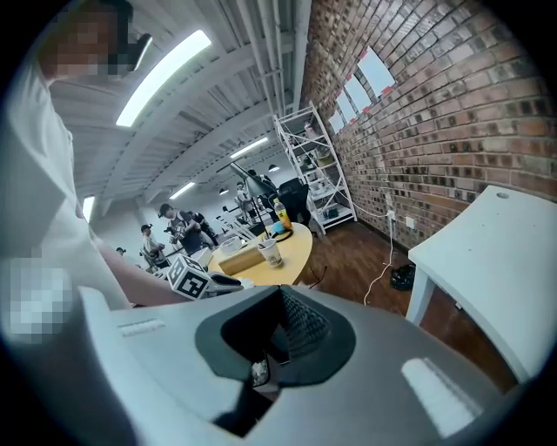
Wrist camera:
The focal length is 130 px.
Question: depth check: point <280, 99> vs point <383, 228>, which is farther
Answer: point <280, 99>

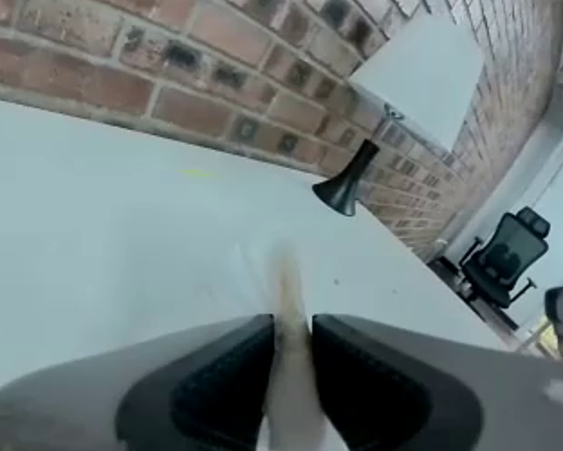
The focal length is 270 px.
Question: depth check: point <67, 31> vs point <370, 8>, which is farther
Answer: point <370, 8>

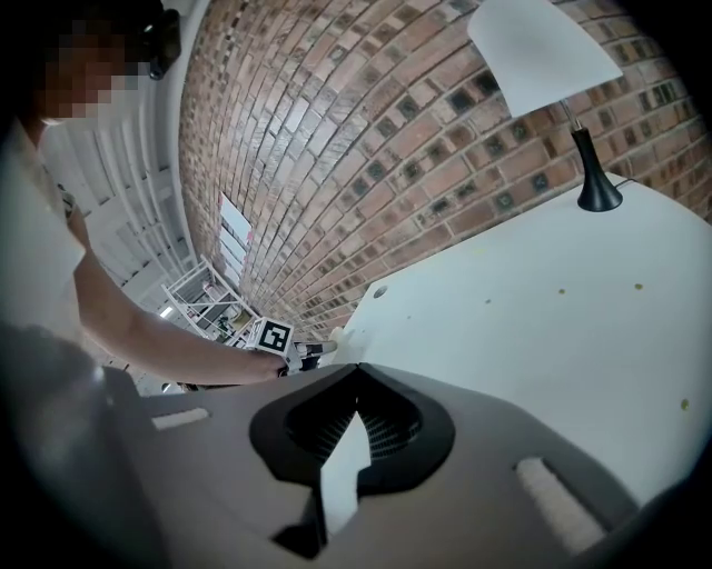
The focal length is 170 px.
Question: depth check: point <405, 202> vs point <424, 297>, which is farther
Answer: point <405, 202>

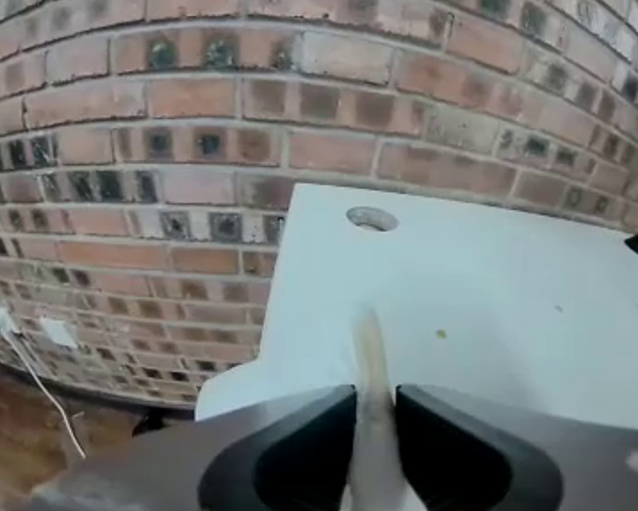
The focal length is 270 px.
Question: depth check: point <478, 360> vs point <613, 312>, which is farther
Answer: point <613, 312>

